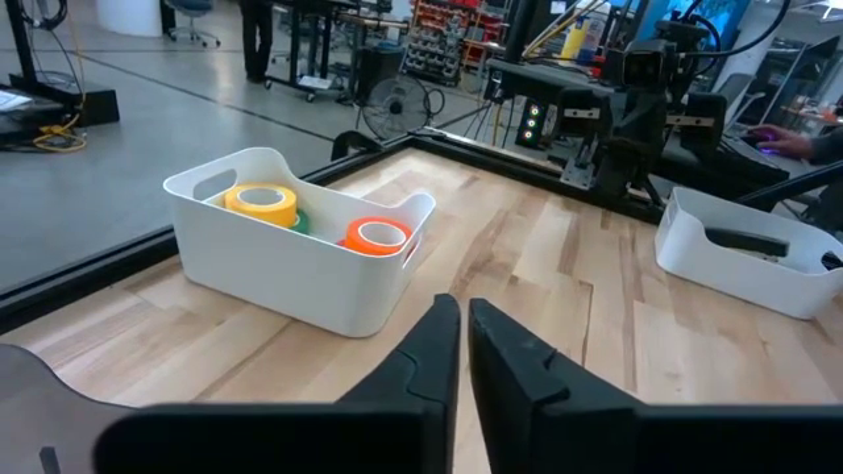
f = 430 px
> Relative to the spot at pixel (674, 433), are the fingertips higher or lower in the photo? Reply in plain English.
The fingertips are higher in the photo.
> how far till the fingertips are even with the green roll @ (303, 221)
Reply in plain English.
The remaining forward travel before the fingers are even with the green roll @ (303, 221) is 31.0cm.
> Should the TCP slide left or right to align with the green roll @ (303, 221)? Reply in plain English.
For alignment with the green roll @ (303, 221), the direction of travel is left.
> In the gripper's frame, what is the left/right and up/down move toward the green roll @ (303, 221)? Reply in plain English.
In the gripper frame, pointing the fingers straight at the green roll @ (303, 221) calls for a shift of 13.3cm left and 7.3cm down.
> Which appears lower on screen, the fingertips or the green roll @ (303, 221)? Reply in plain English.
The fingertips are lower in the shot.
